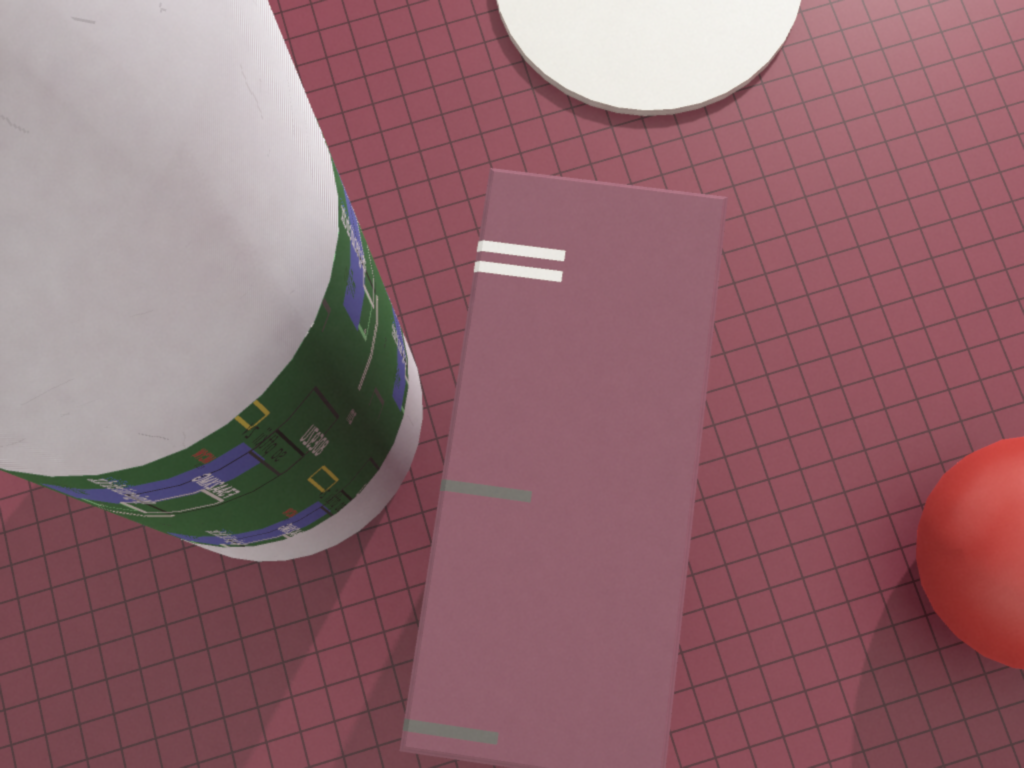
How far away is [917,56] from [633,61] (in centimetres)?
8.8

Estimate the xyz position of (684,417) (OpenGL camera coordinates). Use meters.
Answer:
(0.025, -0.005, -0.185)

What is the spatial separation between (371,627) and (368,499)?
4.2cm

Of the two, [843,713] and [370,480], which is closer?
[370,480]

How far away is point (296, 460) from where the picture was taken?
10.11 inches

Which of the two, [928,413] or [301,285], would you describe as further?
[928,413]

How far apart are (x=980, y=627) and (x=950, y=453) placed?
0.07m

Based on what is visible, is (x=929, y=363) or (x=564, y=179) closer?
(x=564, y=179)

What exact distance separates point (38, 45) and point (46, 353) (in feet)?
0.14

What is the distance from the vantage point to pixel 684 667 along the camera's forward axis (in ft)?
1.15

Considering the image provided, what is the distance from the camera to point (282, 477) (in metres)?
0.26

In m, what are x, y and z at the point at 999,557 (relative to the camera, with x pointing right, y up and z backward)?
(0.118, -0.042, -0.304)

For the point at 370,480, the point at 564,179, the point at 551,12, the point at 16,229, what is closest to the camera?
the point at 16,229

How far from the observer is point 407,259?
0.38m

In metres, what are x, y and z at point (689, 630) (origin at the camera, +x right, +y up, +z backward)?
(0.050, -0.069, -0.352)

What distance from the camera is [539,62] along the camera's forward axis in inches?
15.30

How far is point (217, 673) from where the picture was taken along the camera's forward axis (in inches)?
13.88

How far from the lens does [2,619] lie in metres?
0.36

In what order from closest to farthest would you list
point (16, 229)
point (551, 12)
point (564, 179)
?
point (16, 229)
point (564, 179)
point (551, 12)

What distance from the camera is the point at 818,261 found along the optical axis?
1.233 feet

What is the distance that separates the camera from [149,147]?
13.5cm

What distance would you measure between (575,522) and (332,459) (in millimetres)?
107
